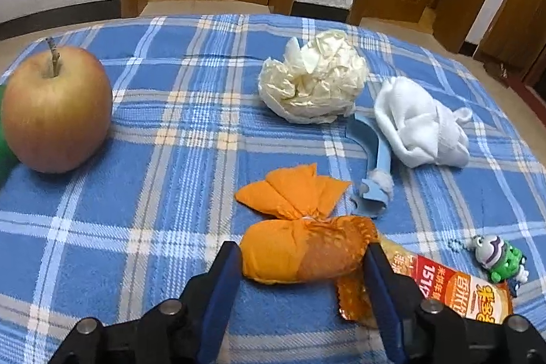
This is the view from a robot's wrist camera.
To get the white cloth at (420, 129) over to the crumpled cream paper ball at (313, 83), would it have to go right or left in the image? Left.
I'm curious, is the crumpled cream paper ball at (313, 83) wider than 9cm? No.
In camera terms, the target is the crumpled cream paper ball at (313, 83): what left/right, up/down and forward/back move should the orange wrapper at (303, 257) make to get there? 0.5cm to the right / 8.5cm up / 5.6cm forward.
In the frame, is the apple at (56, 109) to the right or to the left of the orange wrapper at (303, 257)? Left.
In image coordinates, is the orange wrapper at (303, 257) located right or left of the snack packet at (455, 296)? Left.
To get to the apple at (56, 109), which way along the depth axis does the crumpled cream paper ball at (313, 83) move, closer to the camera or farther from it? Closer.
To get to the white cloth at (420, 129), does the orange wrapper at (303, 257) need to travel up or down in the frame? Up.
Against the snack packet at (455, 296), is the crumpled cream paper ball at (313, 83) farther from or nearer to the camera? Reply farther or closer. Farther.
